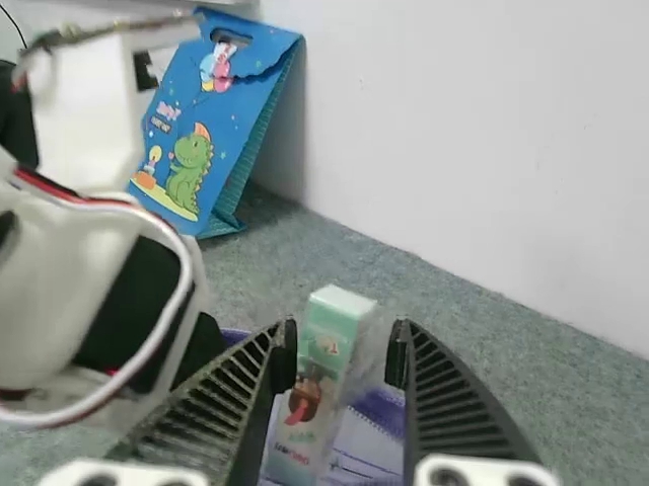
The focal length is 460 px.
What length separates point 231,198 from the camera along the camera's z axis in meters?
0.57

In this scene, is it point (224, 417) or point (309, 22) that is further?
point (309, 22)

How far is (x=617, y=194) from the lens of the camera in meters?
0.38

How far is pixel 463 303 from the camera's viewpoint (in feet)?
1.53

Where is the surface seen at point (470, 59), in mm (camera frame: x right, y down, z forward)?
(121, -164, 408)

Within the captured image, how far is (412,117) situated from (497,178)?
107 mm

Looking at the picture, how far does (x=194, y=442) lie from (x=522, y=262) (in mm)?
434

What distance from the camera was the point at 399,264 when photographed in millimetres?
523

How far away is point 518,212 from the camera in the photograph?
1.436ft

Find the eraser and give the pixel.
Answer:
(325, 376)

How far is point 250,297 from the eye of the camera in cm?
47.3

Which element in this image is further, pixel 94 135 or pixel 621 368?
pixel 621 368

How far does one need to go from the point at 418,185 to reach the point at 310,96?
17.2cm

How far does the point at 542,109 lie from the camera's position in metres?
0.39

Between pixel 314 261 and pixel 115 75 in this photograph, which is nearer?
pixel 115 75

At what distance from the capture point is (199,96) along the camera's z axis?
595mm

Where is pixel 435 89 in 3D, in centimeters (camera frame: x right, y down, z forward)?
(9.8, -14.9, 44.2)

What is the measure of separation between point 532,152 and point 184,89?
446mm
